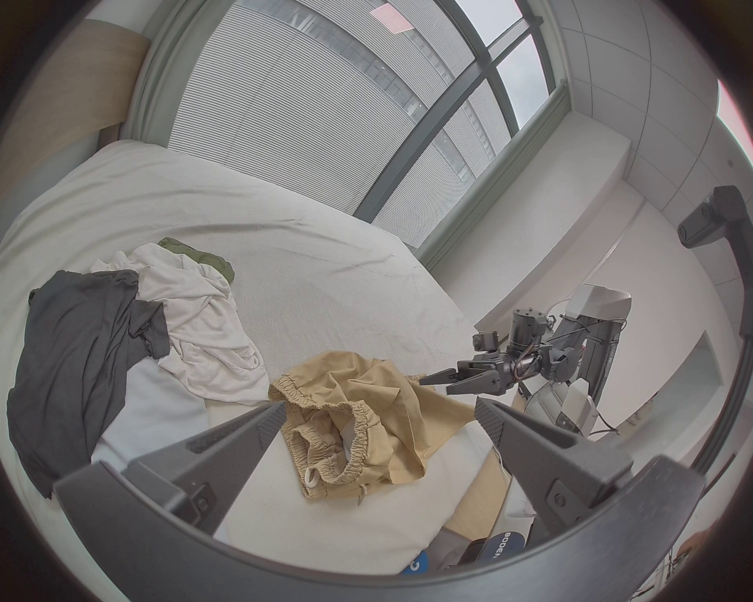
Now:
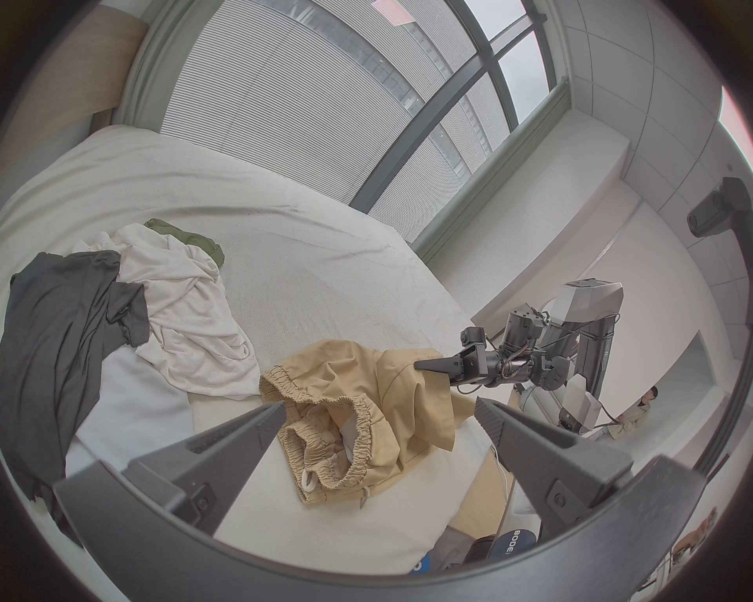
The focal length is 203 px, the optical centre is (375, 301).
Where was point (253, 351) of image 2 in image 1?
[263, 361]
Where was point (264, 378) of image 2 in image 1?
[272, 386]
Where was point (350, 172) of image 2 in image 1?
[353, 182]
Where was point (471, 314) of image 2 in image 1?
[475, 321]
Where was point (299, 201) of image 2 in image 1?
[303, 214]
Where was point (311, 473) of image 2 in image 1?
[313, 470]
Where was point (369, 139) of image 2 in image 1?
[371, 150]
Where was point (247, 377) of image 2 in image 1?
[257, 384]
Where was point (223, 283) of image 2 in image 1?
[234, 299]
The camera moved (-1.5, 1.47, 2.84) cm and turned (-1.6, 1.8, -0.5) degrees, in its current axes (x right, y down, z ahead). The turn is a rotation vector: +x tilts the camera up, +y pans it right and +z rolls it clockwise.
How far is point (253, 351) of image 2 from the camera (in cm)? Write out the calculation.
Match in image 1: (263, 361)
Lens distortion: too large to triangulate
Depth by eye ≈ 27.0 cm
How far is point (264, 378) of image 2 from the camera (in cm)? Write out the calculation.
Match in image 1: (272, 386)
Lens distortion: too large to triangulate
Depth by eye ≈ 23.2 cm
